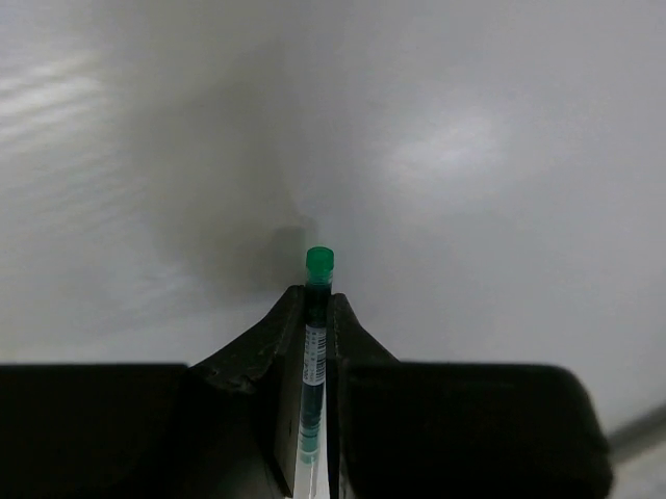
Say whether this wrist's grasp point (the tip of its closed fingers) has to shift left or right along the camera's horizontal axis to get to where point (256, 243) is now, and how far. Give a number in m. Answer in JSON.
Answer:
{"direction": "left", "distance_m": 0.020}

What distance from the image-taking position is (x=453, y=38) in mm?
125

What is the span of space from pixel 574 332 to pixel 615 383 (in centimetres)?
8.7

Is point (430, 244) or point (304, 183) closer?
point (304, 183)

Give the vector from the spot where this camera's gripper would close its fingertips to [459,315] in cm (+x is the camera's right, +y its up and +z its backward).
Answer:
(6.6, -1.3, -4.3)

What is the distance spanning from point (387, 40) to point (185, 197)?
0.077 metres

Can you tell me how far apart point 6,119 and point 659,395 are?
0.420 metres

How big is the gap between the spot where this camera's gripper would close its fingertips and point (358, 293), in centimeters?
2.4

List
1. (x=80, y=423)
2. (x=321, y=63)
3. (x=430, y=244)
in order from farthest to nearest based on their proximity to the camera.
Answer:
1. (x=430, y=244)
2. (x=321, y=63)
3. (x=80, y=423)

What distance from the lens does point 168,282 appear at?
0.455 ft

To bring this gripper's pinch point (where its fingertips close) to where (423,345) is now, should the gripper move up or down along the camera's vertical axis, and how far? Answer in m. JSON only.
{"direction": "down", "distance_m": 0.028}

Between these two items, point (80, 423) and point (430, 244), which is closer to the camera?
point (80, 423)

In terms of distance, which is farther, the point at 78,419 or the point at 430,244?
the point at 430,244

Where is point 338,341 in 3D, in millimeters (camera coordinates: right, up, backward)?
(1, -20, -95)

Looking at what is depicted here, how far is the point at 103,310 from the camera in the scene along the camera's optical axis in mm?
136

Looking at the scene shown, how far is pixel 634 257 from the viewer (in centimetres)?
21.1

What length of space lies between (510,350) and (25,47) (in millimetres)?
233

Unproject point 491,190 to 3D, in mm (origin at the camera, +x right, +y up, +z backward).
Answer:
(62, 25, -160)

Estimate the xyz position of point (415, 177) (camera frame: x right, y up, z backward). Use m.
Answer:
(0.030, 0.027, -0.147)

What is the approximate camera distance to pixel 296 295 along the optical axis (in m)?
0.134

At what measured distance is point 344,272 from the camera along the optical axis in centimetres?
15.9

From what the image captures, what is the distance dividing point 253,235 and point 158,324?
0.048 meters

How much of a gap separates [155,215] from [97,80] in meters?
0.040

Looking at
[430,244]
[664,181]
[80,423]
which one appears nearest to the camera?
[80,423]

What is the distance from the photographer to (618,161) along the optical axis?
0.173 metres

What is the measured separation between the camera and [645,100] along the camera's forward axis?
16.1 centimetres

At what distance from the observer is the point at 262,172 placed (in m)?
0.129
